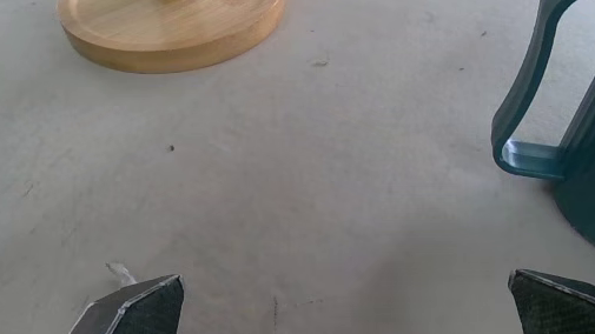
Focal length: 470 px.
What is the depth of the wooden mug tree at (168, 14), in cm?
25.6
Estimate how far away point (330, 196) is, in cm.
18.0
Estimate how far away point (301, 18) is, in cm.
26.2
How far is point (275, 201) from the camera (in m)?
0.180
